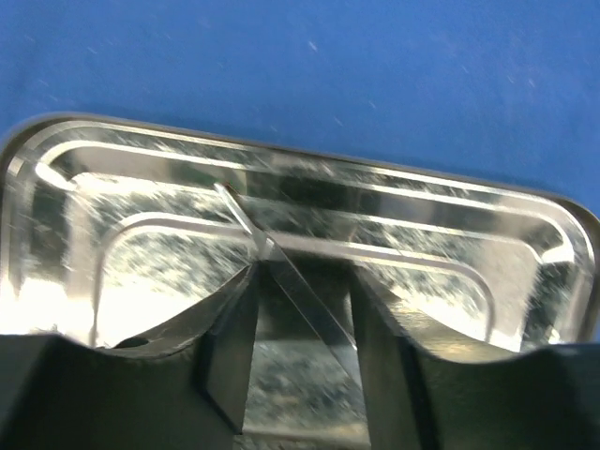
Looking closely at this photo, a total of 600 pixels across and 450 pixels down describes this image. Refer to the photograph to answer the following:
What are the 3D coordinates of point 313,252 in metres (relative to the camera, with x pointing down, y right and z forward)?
(0.009, 0.002, 0.151)

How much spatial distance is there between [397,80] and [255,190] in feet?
0.226

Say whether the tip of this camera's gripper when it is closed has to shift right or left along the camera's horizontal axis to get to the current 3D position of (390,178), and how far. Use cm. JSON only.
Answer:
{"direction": "right", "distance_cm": 3.4}

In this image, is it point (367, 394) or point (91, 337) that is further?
point (91, 337)

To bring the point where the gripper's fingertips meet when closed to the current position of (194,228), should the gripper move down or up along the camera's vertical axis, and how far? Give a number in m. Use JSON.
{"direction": "up", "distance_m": 0.019}

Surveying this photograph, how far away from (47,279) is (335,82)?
0.458ft

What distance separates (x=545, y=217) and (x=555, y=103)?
1.80 inches

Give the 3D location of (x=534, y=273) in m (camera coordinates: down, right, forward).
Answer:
(0.018, 0.098, 0.157)

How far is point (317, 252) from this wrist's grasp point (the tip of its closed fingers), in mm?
11

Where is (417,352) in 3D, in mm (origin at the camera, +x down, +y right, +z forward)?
(21, 19, 62)

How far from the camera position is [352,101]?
0.462ft

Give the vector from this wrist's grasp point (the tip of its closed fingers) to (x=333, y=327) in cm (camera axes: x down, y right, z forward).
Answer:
(2.3, 1.2, 0.8)

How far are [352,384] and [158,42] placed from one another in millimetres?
159

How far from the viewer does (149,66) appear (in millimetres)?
136

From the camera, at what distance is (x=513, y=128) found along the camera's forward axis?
0.477 ft

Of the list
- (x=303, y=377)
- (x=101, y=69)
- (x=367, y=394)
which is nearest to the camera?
(x=367, y=394)

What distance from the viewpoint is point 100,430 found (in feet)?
0.136

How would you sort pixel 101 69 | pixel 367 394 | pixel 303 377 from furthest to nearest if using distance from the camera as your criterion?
pixel 303 377, pixel 101 69, pixel 367 394

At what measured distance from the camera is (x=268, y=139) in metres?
0.142

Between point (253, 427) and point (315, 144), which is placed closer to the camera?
point (315, 144)

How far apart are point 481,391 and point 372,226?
109 millimetres

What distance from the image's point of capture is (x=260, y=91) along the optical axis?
13.9cm

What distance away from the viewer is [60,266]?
0.148 metres

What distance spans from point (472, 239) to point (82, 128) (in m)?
0.161

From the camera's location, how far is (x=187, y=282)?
15.2cm

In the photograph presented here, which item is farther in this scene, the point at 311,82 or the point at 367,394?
the point at 311,82

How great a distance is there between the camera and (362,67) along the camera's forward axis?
13.9cm
